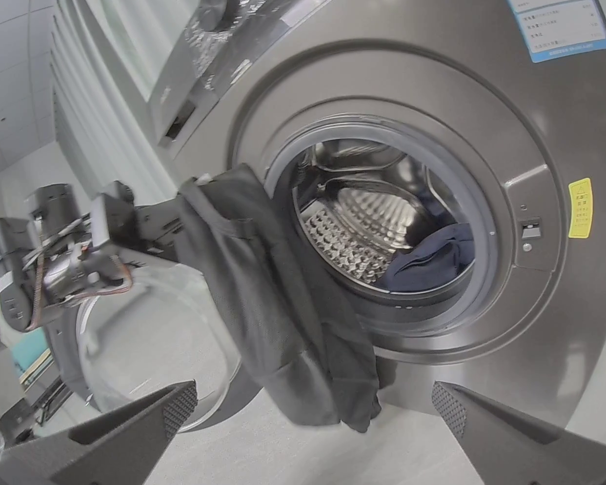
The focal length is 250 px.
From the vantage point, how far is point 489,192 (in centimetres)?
19.3

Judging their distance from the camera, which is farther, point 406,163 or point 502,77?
point 406,163

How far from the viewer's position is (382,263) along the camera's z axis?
0.634 metres

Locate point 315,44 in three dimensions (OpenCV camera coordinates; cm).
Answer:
(1.0, -18.0, 19.7)

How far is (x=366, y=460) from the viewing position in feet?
1.317

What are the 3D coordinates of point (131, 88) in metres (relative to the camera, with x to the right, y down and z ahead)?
(-1.013, -0.923, 1.196)

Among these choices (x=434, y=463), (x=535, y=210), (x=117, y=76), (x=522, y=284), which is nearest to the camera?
(x=535, y=210)

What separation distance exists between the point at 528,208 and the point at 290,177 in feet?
0.988

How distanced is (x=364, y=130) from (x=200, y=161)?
280 millimetres

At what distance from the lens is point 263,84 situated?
25.5cm

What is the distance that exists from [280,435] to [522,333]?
0.593 metres

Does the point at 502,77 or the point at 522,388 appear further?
the point at 522,388

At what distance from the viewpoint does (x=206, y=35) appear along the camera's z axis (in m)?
0.240

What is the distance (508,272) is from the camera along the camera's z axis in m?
0.217

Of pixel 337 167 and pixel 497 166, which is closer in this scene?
pixel 497 166

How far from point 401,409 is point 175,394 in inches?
22.61

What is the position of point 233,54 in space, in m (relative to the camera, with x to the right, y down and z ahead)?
(-0.077, -0.209, 0.240)

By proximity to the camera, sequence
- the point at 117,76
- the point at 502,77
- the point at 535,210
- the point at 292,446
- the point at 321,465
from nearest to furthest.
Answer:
the point at 502,77
the point at 535,210
the point at 321,465
the point at 292,446
the point at 117,76

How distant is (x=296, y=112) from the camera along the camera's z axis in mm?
265

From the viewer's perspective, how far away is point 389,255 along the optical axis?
64.7cm

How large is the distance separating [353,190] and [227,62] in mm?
445

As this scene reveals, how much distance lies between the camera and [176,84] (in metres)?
0.312

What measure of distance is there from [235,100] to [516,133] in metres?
0.292
